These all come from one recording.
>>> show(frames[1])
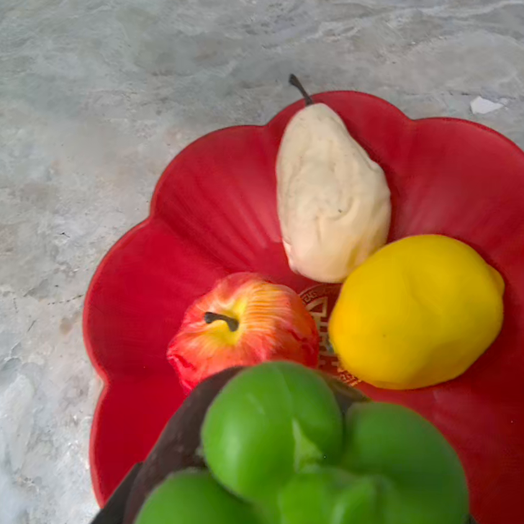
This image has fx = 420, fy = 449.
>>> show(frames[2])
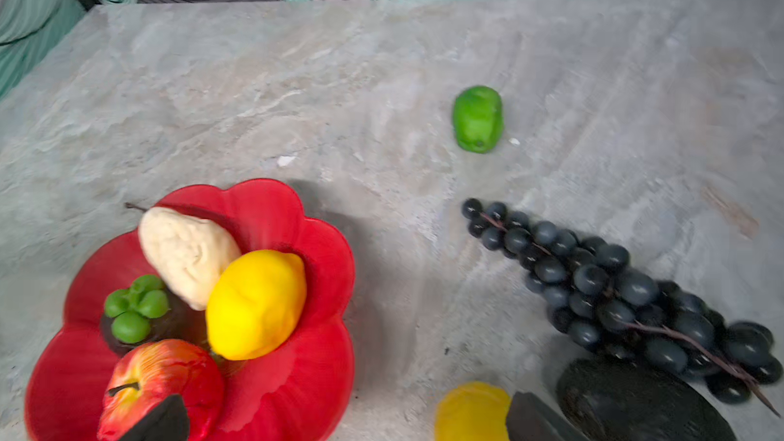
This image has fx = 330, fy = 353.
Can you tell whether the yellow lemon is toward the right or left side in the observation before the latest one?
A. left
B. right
B
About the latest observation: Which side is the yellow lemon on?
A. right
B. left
B
